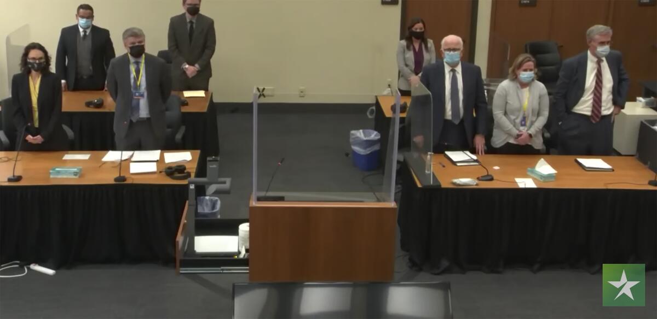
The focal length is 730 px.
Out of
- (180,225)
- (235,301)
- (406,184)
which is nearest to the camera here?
(235,301)

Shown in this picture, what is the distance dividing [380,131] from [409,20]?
261 cm

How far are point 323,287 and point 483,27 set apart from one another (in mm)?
6617

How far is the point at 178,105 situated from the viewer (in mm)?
5938

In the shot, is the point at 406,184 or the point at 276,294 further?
the point at 406,184

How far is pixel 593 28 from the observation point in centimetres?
536

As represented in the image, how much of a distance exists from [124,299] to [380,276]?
179cm

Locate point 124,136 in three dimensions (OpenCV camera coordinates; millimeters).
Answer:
(-1510, -172, 5363)

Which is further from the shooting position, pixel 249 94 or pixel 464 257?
pixel 249 94

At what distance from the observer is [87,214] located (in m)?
4.67

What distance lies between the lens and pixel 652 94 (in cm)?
796

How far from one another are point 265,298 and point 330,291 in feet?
0.88

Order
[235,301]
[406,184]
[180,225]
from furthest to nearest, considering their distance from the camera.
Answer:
[406,184] → [180,225] → [235,301]

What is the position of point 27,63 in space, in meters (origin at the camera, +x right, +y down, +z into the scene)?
(-2.15, -0.69, 5.18)

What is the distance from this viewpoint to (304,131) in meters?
8.16

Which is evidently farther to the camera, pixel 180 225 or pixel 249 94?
pixel 249 94

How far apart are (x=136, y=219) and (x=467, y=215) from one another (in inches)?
84.1

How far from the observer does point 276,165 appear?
11.9 ft

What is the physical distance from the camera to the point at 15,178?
4598mm

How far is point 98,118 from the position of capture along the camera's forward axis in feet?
20.4

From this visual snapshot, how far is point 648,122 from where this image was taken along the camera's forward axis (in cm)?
548

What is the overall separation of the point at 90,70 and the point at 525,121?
4067 mm

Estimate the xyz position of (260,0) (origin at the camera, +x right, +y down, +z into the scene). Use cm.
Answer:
(-81, -190, 866)
